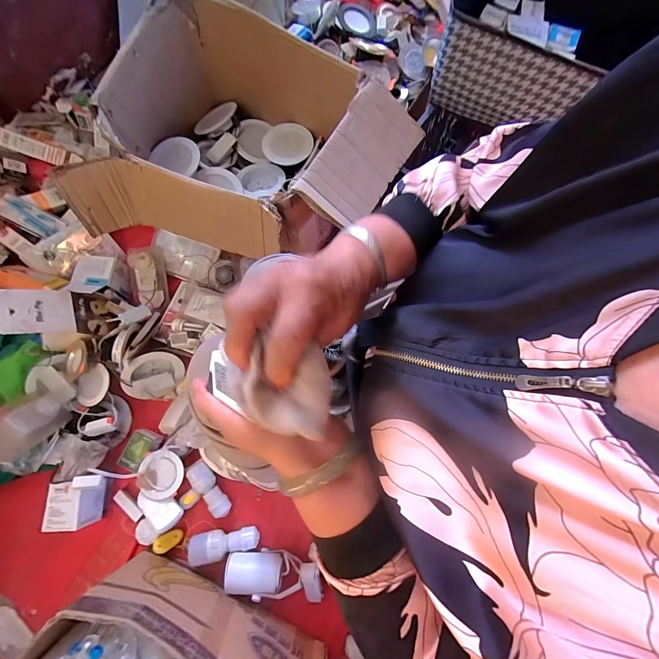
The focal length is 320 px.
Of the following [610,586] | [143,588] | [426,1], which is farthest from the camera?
[426,1]

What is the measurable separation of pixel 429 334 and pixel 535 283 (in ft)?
0.237

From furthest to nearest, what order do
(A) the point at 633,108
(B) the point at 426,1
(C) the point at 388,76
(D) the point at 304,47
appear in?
1. (B) the point at 426,1
2. (C) the point at 388,76
3. (D) the point at 304,47
4. (A) the point at 633,108

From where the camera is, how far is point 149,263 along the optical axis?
850 millimetres

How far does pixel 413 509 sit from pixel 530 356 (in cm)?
11.8

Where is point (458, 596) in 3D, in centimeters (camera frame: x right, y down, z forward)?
(7.1, 14.8, 17.5)

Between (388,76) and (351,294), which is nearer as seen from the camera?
(351,294)

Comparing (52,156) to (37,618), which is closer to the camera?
(37,618)

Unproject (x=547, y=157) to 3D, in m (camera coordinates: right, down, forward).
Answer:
(0.130, -0.103, 0.190)

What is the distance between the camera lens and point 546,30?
0.685 metres

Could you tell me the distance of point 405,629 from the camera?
22.2cm

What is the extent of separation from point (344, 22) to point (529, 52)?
481mm

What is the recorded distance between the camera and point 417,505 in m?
0.201

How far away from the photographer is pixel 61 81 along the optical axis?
3.518 ft

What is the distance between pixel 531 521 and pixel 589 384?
0.241ft

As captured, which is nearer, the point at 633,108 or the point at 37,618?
the point at 633,108

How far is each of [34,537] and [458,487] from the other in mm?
999

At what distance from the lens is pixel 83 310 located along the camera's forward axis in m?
0.771

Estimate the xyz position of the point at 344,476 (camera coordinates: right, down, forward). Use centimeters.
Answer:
(1.2, 11.5, 24.6)

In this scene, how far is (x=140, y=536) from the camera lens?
699mm

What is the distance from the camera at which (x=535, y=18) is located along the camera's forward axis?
2.223 feet

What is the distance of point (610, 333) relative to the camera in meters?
0.150

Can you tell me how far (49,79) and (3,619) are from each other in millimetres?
1520
